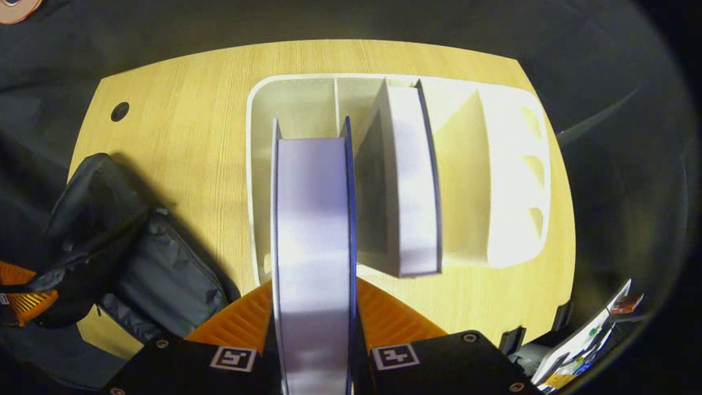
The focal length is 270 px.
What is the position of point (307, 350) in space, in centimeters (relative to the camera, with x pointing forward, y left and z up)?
(10.0, 1.6, -8.0)

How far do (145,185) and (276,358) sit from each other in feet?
1.430

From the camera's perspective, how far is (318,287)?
0.358 ft

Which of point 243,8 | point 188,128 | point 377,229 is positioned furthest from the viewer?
point 188,128

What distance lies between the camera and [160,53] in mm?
360

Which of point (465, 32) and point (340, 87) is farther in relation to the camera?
point (465, 32)

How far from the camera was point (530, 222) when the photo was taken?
0.273m

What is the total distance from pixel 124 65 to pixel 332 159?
64.1 centimetres

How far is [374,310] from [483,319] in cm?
38.6

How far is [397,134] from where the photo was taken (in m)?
0.172

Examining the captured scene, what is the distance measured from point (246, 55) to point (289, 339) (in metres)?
0.538

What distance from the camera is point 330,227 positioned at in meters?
0.115

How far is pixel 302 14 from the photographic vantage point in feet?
1.115

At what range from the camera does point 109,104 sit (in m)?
0.371

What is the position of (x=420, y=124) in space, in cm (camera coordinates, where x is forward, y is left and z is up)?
(17.7, -5.2, 5.8)

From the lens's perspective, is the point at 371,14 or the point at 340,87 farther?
the point at 371,14

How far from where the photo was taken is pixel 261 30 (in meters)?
0.375

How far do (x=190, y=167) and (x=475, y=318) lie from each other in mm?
562

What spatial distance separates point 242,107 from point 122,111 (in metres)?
0.304

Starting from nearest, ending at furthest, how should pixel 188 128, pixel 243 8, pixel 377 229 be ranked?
pixel 377 229 → pixel 243 8 → pixel 188 128

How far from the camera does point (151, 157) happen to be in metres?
0.363

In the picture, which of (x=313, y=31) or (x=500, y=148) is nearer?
(x=500, y=148)

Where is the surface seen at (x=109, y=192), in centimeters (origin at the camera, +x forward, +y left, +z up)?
(27.8, 37.1, -0.1)
